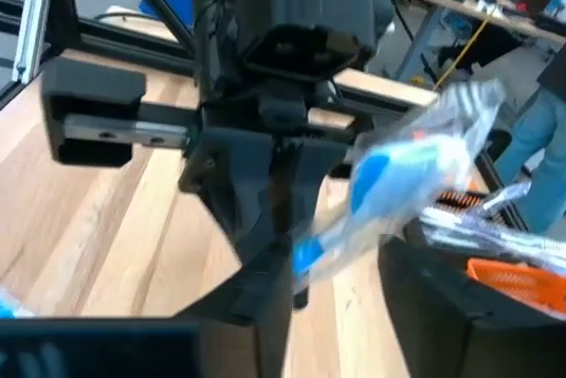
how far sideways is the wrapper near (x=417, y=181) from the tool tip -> right by 2.6 cm
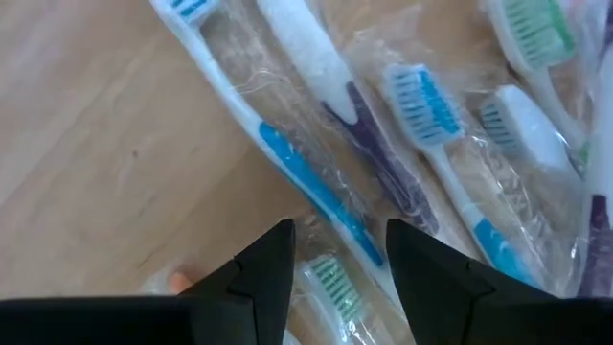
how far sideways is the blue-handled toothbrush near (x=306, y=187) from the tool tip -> left by 1.1 cm
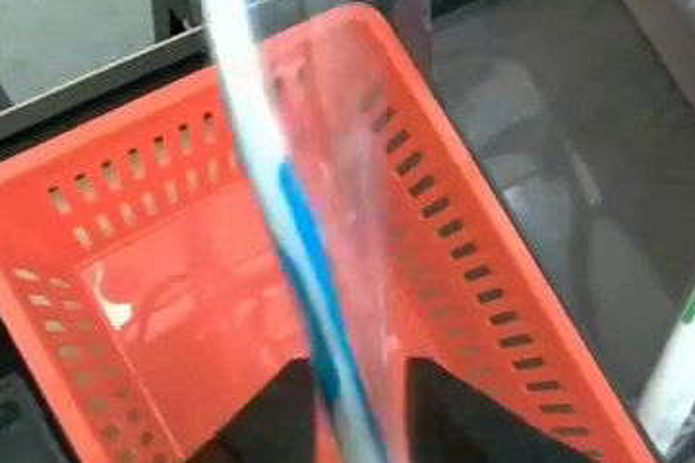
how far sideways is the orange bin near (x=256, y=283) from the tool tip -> left by 2.4 cm
